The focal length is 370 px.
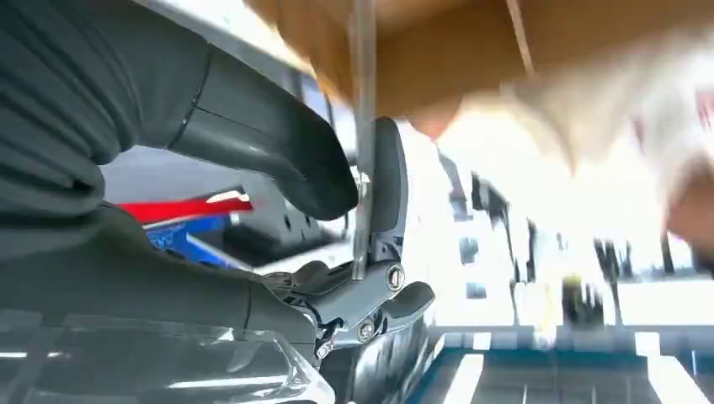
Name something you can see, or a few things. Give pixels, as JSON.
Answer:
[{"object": "thin edge-on card", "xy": [362, 135]}]

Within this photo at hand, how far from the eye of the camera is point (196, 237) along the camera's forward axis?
3.780 feet
